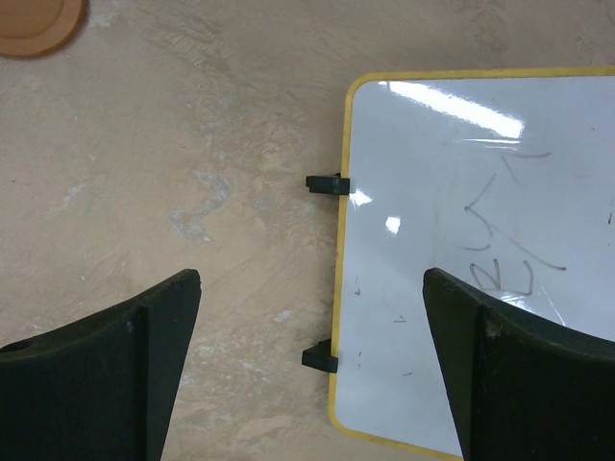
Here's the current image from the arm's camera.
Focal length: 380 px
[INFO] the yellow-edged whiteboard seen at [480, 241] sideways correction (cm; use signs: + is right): 12.2
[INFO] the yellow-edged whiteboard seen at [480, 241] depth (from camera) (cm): 27.1
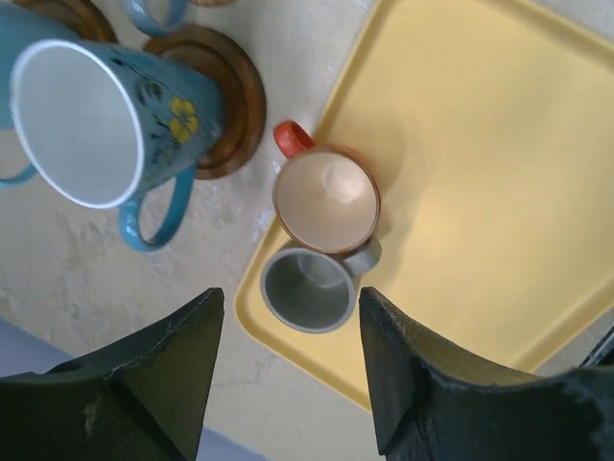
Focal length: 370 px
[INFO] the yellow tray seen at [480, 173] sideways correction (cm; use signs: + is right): 11.7
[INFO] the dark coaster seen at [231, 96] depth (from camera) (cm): 26.1
